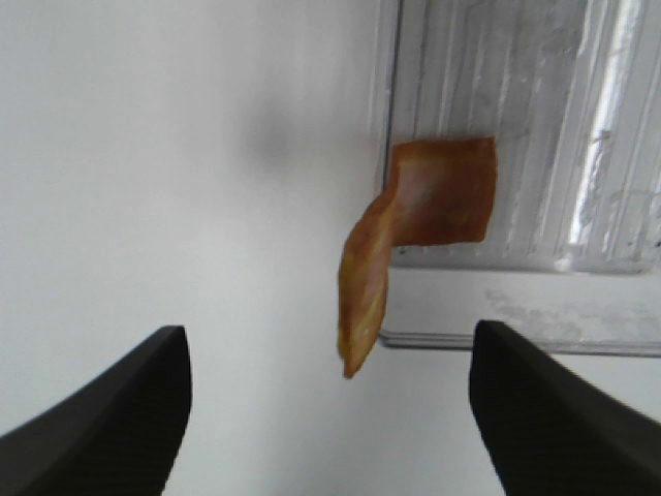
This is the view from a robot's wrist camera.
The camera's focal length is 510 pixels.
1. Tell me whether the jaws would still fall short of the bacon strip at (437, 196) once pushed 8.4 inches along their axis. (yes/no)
no
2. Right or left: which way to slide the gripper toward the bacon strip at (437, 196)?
right
